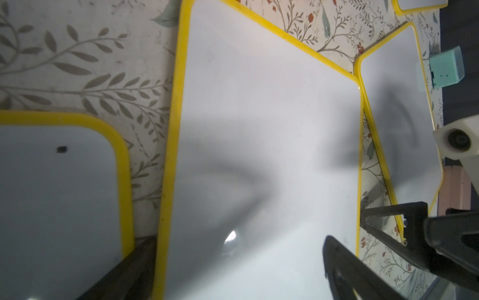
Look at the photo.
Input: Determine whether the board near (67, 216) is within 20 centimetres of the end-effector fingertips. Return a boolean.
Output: True
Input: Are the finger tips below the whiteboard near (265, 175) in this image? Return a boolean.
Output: True
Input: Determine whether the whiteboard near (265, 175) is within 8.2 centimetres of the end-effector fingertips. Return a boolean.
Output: True
